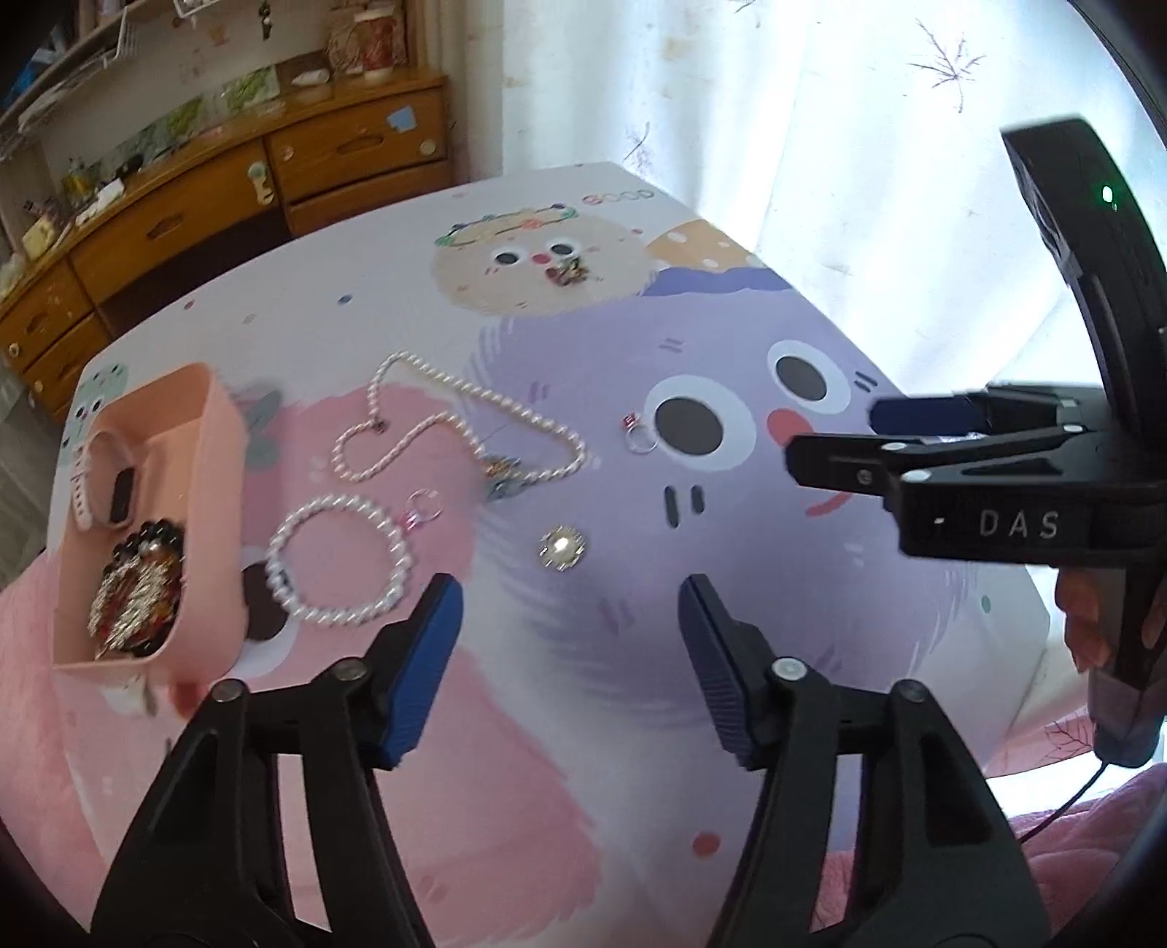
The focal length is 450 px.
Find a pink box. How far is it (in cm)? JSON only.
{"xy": [212, 511], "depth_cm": 16.7}
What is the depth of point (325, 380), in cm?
25.2
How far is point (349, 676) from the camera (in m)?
0.069
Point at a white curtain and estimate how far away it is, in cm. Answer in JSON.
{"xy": [839, 146], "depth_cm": 22.3}
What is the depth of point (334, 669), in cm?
7.1
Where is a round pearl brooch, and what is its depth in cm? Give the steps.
Position in the image: (562, 549)
Endpoints: (543, 566), (579, 531)
Apparent size = sqrt((579 - 543)**2 + (566 - 531)**2) = 50 px
Actual size ~ 2.4 cm
Depth = focal length * actual size / apparent size = 450 * 2.4 / 50 = 21.6 cm
